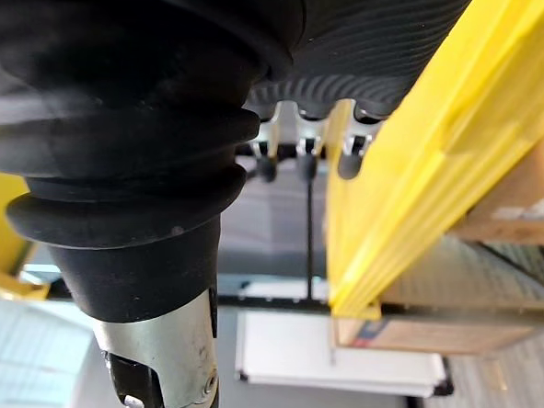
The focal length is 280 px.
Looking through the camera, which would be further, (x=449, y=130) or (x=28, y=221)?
(x=449, y=130)

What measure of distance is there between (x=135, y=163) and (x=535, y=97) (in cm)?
20.4

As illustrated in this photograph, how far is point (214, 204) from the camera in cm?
6.8

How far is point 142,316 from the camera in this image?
0.077 metres

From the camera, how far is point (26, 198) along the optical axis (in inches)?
2.37

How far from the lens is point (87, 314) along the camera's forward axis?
7.7cm

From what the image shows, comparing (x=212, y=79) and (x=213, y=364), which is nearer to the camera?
(x=212, y=79)

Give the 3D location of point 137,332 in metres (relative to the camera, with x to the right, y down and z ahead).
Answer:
(-0.039, 0.037, 0.079)

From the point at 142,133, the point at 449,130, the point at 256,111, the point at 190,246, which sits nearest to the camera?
the point at 142,133

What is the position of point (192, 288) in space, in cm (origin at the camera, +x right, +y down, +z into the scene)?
(-2.3, 2.5, 8.1)

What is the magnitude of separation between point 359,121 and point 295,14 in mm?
86

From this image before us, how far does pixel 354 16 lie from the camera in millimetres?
66

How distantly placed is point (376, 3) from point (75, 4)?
0.197 feet

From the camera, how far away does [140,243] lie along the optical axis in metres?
0.062

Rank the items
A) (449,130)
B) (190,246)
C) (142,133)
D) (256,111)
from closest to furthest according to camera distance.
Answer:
(142,133) < (190,246) < (256,111) < (449,130)

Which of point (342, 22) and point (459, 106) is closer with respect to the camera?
point (342, 22)

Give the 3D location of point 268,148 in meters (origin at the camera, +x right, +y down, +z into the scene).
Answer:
(-0.002, -0.033, 0.166)

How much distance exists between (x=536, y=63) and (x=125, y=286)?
0.653 ft

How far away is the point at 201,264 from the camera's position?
0.079m

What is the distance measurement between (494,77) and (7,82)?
0.186 meters

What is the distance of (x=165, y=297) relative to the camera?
0.076 meters

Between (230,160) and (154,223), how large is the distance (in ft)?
0.081

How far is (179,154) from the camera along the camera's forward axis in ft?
0.185
